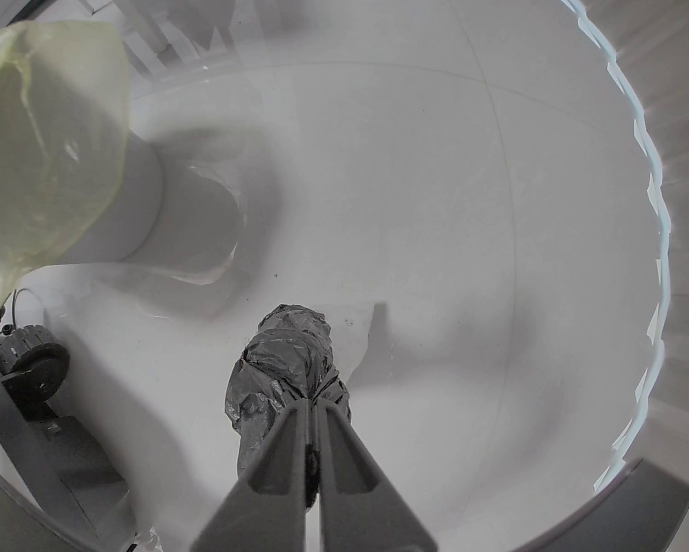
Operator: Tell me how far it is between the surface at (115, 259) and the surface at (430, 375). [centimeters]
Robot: Around 43.5 cm
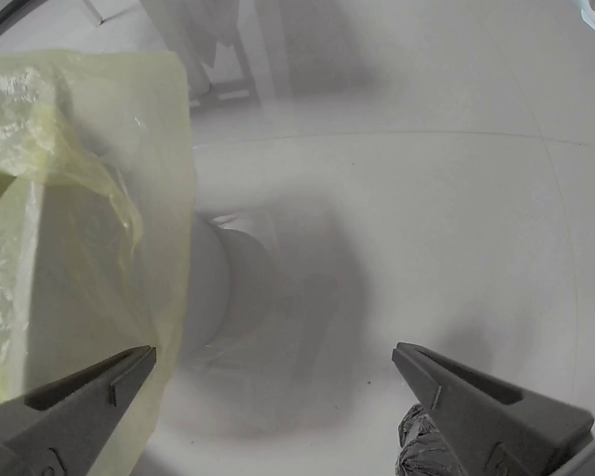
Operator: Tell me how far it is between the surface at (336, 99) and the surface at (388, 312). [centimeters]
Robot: Around 27.3 cm
